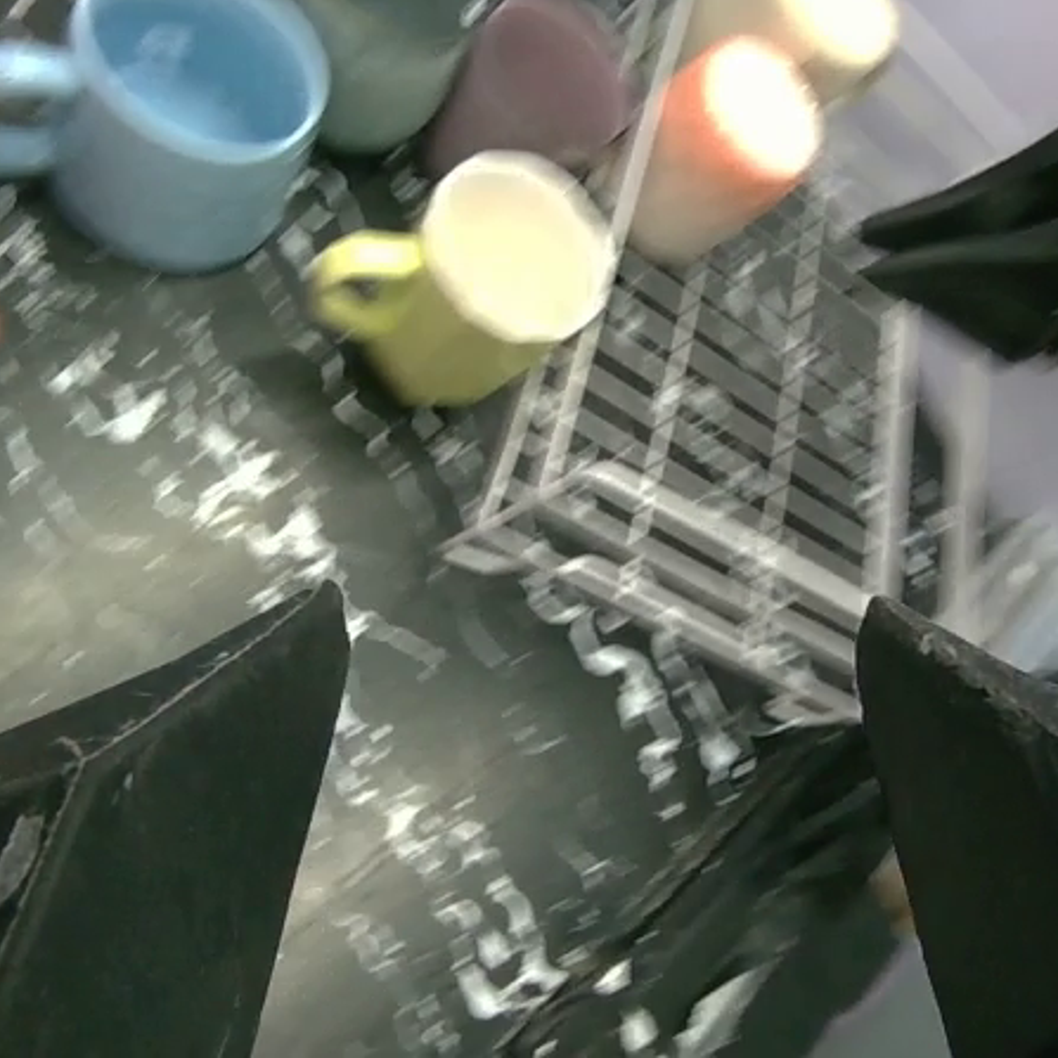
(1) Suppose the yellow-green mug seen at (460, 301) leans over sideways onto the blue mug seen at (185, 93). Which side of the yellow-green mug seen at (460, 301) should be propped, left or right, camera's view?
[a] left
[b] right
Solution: [a] left
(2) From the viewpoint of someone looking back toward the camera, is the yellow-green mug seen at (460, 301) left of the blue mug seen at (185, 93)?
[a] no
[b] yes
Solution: [b] yes
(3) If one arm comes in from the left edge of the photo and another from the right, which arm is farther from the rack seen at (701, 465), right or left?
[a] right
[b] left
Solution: [b] left
